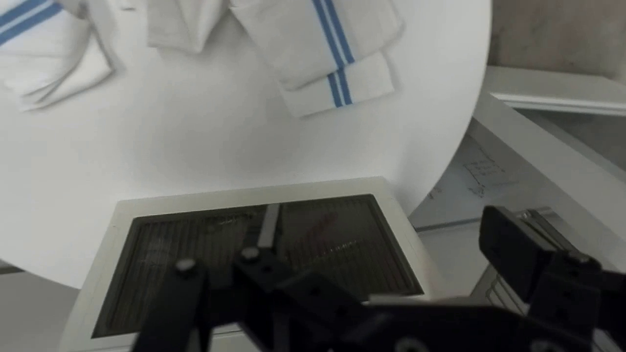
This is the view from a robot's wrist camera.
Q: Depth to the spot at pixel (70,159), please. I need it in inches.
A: Somewhere near 21.5 inches.
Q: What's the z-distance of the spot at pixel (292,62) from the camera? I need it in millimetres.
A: The camera is 448 millimetres from the spot at pixel (292,62).
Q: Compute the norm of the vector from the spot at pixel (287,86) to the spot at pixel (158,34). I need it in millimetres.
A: About 162 millimetres, straight-line.
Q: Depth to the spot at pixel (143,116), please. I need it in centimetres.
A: Its depth is about 51.9 centimetres.
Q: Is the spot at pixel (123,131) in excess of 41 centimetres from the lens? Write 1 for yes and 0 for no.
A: 1
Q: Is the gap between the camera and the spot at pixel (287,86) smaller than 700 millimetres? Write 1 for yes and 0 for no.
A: 1
